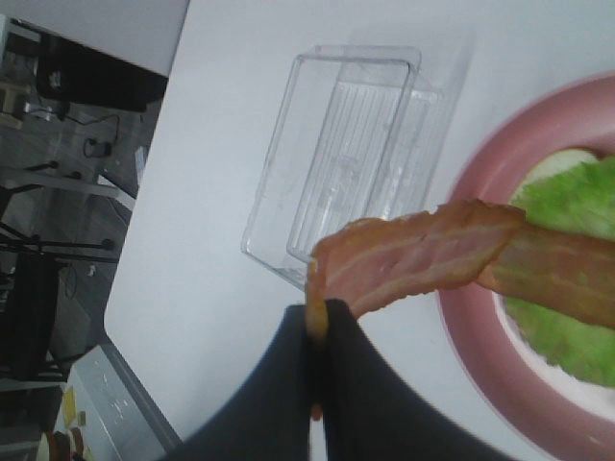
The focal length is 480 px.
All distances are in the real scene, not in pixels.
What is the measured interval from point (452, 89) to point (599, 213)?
0.149m

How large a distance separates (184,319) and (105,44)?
1.300 ft

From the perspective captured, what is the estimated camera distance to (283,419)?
7.1 centimetres

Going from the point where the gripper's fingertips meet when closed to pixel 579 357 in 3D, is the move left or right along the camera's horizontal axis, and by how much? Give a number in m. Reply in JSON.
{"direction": "right", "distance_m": 0.142}

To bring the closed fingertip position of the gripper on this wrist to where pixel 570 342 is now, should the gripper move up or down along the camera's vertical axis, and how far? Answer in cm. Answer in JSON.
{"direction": "down", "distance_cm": 3.8}

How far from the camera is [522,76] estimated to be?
0.330 metres

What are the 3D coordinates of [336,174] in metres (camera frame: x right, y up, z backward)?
(0.027, 0.035, -0.439)

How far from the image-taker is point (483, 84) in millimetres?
348

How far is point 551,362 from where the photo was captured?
26.2 cm

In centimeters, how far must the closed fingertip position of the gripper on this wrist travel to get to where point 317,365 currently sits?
1.5

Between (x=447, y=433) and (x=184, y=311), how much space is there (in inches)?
21.80

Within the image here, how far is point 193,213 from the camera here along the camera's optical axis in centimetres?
60.5

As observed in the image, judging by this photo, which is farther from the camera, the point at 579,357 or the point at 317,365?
the point at 579,357

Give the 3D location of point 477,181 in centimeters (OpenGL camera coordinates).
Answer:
(11.2, 2.1, -31.8)

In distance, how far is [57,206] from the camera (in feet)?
10.194

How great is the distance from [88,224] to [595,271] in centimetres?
280.8

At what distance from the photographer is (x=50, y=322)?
1.876 metres

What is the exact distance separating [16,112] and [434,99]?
3835 mm

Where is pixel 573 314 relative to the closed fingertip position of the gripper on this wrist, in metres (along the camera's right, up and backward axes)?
(0.141, -0.023, -0.138)

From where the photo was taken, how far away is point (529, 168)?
0.303 m

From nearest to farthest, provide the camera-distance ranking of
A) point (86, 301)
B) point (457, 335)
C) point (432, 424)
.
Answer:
point (432, 424), point (457, 335), point (86, 301)

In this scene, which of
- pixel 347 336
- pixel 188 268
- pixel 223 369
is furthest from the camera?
pixel 188 268

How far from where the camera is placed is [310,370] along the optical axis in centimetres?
10.0

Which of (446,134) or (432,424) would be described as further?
(446,134)

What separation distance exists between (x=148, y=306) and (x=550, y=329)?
52.0cm

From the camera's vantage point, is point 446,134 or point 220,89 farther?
point 220,89

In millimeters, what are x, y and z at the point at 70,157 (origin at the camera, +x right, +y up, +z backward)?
(-1498, 352, -3065)
